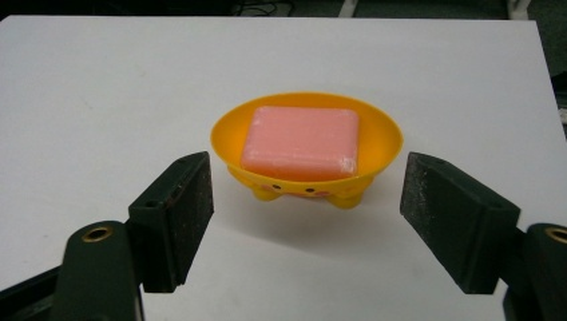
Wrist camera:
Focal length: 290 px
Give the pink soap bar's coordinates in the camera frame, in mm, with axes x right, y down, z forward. [12, -13, 189]
